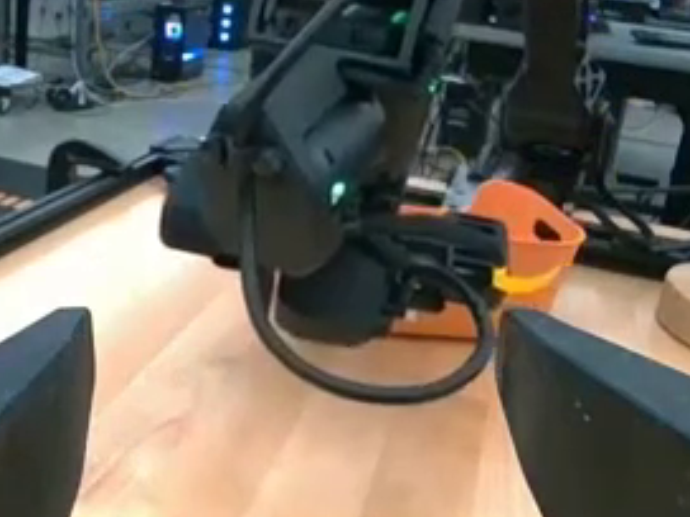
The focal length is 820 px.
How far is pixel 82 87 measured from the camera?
4.605m

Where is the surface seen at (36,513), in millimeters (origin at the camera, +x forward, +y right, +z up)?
(83, -32, -26)

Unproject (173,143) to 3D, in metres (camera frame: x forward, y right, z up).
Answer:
(0.876, -0.188, 0.126)

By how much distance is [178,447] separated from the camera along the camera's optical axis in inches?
15.64

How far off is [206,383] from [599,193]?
46.1 cm

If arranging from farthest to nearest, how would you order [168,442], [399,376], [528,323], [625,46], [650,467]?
[625,46] → [399,376] → [168,442] → [528,323] → [650,467]

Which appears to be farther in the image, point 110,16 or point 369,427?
point 110,16

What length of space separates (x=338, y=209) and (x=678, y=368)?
14.50 inches

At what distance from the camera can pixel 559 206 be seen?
2.410 feet

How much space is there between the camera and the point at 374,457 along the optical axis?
42.0cm

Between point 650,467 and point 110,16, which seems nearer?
point 650,467

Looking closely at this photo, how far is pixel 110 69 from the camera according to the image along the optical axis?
4.714m

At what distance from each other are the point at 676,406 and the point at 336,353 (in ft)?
1.425

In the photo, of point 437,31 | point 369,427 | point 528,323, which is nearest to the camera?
point 528,323

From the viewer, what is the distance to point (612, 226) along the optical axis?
786mm

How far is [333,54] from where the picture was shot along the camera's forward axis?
31.8 centimetres

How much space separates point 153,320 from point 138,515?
0.622 ft

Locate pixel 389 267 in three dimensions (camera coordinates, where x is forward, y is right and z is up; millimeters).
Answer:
(385, 19, -4)

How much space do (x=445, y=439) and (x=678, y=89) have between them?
99.1cm

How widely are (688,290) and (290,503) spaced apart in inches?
15.55

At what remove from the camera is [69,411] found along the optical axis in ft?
0.300

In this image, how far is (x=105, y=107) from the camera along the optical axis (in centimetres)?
465.6

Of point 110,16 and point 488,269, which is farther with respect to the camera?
point 110,16
